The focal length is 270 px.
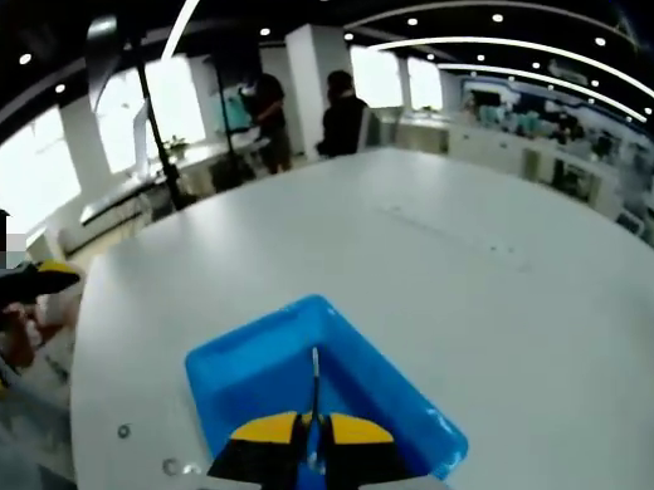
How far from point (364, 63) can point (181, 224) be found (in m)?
4.801

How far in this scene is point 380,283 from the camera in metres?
0.308

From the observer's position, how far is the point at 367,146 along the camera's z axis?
1556 millimetres

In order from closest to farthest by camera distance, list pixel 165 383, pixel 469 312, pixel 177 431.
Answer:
pixel 177 431
pixel 165 383
pixel 469 312

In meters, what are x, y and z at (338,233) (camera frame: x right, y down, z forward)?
(0.019, -0.019, 0.431)

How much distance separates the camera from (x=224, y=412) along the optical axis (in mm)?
172

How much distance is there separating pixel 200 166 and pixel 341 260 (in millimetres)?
1785

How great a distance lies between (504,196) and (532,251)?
27.3 centimetres

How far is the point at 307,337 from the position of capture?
0.222 m

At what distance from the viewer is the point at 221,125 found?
1736mm

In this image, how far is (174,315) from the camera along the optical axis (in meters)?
0.289

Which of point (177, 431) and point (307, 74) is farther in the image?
point (307, 74)

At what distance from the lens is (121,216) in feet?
9.746

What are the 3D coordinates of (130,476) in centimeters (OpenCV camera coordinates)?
(-16.3, 18.5, 10.7)

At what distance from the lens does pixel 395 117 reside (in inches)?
66.24

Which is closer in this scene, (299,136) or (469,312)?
(469,312)

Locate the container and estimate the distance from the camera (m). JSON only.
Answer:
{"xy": [269, 383], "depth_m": 0.198}

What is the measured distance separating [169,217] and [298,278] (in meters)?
0.517
